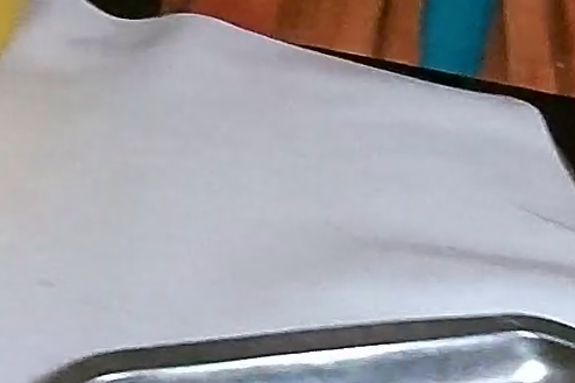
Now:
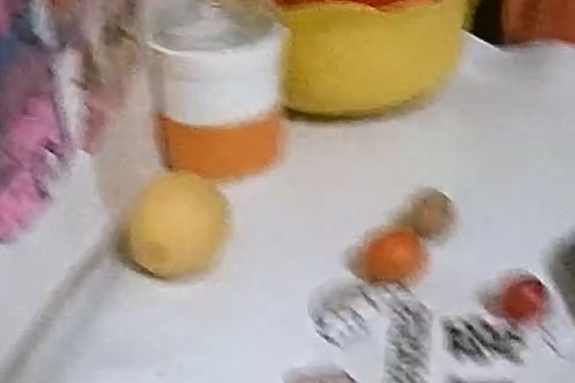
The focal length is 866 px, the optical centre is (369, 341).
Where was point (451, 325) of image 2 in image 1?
out of view
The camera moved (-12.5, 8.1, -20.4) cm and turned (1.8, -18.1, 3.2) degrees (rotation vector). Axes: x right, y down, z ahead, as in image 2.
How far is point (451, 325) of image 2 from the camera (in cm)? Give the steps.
Match in image 1: out of view, so can't triangulate
Estimated depth ~ 42.8 cm
